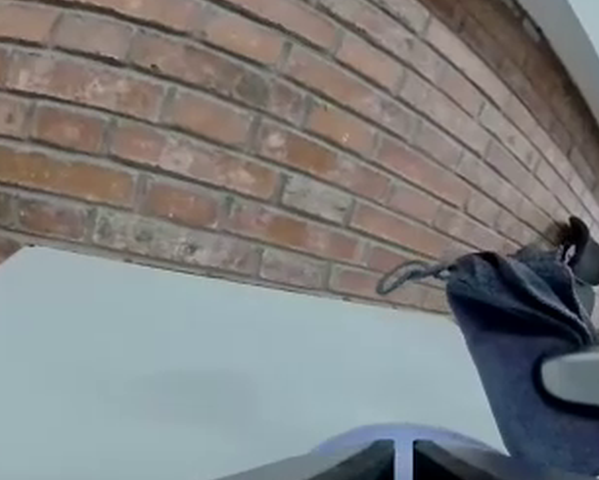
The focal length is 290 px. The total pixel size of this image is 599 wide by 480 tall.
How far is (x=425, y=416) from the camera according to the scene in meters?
0.27

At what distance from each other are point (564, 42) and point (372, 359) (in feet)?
2.41

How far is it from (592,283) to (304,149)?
979 mm

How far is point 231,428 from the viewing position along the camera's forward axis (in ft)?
0.70

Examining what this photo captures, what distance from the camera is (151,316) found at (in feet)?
1.09

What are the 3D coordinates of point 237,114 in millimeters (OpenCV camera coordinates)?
(-90, -173, 427)

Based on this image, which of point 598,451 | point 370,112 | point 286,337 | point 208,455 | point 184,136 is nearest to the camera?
point 598,451

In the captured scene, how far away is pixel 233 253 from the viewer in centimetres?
47.7

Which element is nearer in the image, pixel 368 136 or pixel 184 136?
pixel 184 136

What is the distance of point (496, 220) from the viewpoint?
60.2cm

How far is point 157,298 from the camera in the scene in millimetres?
373

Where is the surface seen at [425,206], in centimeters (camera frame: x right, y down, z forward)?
(23.7, -7.1, 54.1)

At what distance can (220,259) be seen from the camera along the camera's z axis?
474 mm

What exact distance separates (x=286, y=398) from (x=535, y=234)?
0.80m

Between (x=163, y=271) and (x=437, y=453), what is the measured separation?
446 millimetres

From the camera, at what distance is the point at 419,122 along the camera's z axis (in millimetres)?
490

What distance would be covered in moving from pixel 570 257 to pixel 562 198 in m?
0.18

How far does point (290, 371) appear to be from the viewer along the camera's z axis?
0.30 metres

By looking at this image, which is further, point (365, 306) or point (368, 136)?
point (365, 306)

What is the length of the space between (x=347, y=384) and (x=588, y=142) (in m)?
0.98

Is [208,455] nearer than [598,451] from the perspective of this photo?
No

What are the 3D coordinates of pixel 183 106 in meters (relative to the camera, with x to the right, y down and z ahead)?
(-0.161, -0.177, 0.407)

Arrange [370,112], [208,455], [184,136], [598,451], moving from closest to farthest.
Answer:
[598,451]
[208,455]
[184,136]
[370,112]
